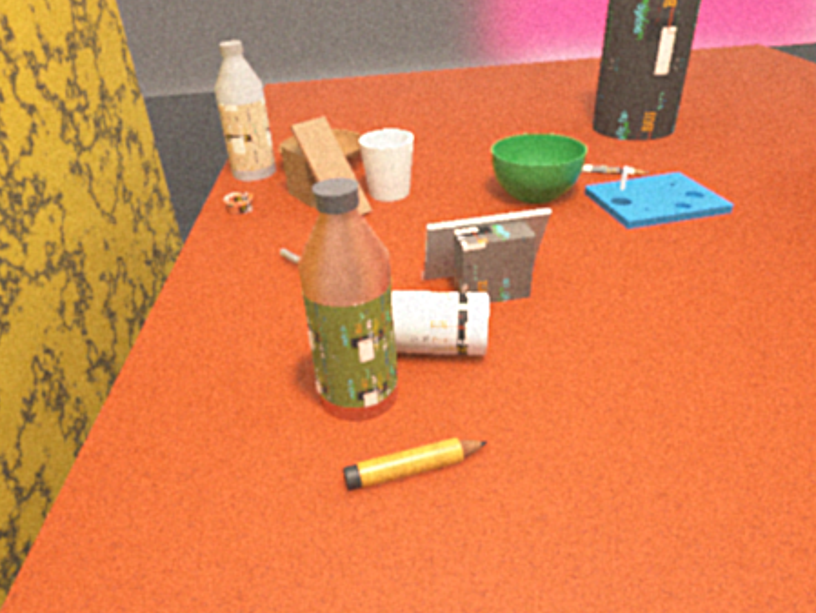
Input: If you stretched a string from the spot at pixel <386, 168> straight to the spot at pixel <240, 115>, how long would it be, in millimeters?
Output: 235 mm
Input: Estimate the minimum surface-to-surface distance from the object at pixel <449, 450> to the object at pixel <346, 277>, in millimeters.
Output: 49 mm
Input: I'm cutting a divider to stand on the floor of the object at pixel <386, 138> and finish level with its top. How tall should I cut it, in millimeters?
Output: 71 mm
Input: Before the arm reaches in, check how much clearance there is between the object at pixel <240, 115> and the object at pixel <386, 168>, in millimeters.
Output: 167 mm
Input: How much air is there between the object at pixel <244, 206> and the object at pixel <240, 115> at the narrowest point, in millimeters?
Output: 82 mm
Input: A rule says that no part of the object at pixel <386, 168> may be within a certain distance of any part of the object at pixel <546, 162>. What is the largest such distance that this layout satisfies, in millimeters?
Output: 101 mm
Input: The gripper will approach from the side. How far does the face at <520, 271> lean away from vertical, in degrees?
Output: 0°
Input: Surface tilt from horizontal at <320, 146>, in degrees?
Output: 46°
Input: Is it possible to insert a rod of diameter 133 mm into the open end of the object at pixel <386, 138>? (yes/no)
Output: No
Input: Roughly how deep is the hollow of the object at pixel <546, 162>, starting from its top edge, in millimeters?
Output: 60 mm
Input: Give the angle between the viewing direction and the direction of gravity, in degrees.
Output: 56°
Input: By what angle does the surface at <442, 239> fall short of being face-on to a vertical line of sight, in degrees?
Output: 69°
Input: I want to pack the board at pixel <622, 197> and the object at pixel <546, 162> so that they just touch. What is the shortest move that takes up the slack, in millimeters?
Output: 18 mm
